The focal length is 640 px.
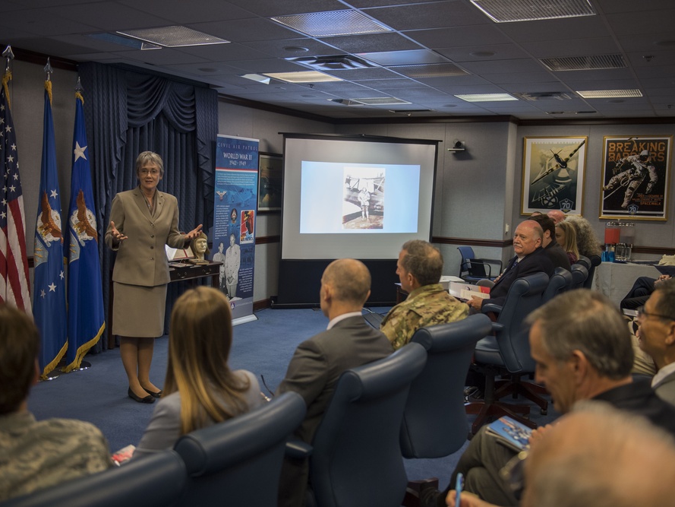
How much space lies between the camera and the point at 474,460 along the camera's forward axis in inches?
82.3

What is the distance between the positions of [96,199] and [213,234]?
5.39 ft

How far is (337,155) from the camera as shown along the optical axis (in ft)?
27.6

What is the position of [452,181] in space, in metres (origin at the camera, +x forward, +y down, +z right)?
(9.41, -1.05, 1.68)

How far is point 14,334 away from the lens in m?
1.43

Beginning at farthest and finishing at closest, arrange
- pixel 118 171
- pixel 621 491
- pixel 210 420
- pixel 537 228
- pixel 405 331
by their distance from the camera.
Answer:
pixel 118 171 > pixel 537 228 > pixel 405 331 > pixel 210 420 > pixel 621 491

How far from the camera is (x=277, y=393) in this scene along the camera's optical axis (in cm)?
232

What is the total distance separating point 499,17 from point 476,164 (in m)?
5.44

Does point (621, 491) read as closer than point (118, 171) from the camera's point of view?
Yes

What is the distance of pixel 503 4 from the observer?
362 centimetres

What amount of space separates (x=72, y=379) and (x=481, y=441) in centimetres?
391

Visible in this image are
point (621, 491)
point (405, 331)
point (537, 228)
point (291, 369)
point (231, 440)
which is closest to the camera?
point (621, 491)

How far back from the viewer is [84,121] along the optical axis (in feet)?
17.8

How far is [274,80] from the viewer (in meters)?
6.44

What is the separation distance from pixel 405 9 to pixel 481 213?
5.82 metres

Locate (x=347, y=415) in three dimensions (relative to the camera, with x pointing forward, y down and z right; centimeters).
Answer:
(216, 54, 3)

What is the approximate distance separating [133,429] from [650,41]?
4224 millimetres

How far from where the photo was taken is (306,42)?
15.3ft

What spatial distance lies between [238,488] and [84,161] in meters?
4.33

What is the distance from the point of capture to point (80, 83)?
5.41 metres

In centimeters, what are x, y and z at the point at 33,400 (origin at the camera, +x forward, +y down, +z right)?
(447, 103, -213)

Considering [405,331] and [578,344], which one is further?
[405,331]

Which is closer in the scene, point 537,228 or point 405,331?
point 405,331
